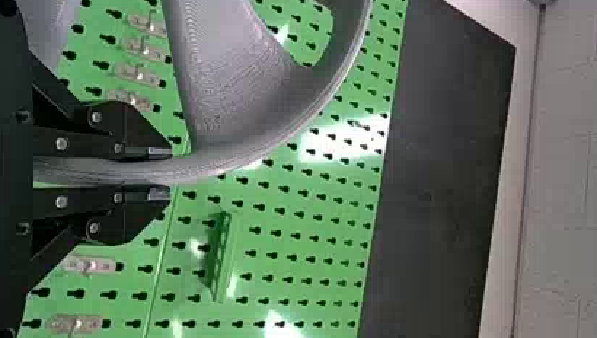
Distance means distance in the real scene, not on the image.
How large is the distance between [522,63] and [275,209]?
4.245ft

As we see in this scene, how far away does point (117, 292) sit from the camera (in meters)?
0.553

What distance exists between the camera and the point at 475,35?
1.114 metres

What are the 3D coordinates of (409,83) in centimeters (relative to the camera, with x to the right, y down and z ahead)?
(34.5, -26.4, 97.5)

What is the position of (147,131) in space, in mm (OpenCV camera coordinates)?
(-63, -16, 132)

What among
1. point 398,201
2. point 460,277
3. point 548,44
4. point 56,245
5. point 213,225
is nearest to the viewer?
point 56,245

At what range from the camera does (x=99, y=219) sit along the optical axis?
11.0 centimetres

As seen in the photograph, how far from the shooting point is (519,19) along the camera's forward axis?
4.229 feet

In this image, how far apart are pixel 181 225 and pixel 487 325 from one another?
1.193 m

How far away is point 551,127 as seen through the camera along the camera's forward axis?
4.196 feet

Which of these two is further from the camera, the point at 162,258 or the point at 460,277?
the point at 460,277

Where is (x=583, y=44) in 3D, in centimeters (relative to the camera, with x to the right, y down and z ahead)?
(112.7, -49.3, 124.4)

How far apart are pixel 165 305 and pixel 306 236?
12.66 inches

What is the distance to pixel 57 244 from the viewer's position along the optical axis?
9.9cm

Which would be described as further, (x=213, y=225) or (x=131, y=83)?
(x=213, y=225)

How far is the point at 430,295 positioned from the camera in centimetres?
100.1

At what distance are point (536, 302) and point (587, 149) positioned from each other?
1.990 ft

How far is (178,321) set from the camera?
0.596 metres

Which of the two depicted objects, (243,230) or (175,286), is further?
(243,230)

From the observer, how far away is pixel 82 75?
54.3 centimetres

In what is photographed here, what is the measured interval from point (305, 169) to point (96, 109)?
631 mm

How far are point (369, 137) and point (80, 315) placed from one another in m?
0.711

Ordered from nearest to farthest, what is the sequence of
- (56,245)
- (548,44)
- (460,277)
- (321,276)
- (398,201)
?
(56,245) < (321,276) < (398,201) < (460,277) < (548,44)
